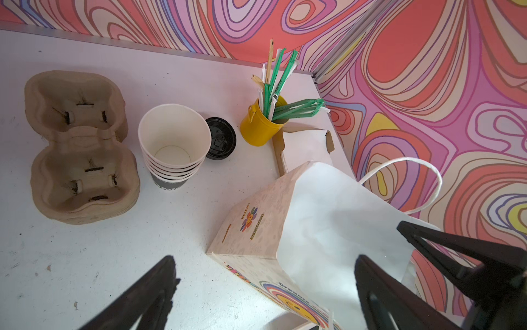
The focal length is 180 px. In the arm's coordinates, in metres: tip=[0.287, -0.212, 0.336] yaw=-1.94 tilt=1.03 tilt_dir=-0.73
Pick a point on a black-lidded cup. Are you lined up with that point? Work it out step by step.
Black-lidded cup: at (221, 139)
Spot straight below the gripper: (176, 262)
Offset right in the image ≈ 0.050 m
Offset up in the image ≈ 0.253 m
Image right, in the arm's axes = (cos(yaw), sin(yaw)) = (cos(-1.94), sin(-1.94)) = (-0.361, -0.933)
Image up, in the arm's axes = (-sin(yaw), cos(yaw)) = (0.933, -0.361)
Move = offset right · image right + offset up · image up = 0.050 · (-0.361, -0.933) + 0.253 · (0.933, -0.361) = (0.218, -0.138) m
Target = tip + move = (0.287, -0.212) + (0.218, -0.138) = (0.505, -0.350) m
Distance to move = √(0.218² + (-0.138)²) = 0.258 m
Lined up (within 0.02 m)? 0.258 ≥ 0.02, so no
